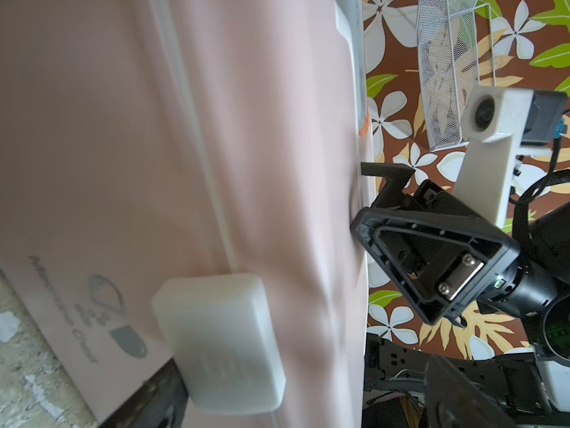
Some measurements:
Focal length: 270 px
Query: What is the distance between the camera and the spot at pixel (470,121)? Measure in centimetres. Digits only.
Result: 17.5
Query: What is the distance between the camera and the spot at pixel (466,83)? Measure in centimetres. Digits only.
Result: 56.3
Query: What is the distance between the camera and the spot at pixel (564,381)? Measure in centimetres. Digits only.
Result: 27.9
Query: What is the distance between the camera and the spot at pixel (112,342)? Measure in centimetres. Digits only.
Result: 13.1
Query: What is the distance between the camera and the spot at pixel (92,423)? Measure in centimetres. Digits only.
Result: 17.0
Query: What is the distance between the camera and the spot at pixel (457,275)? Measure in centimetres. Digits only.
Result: 14.7
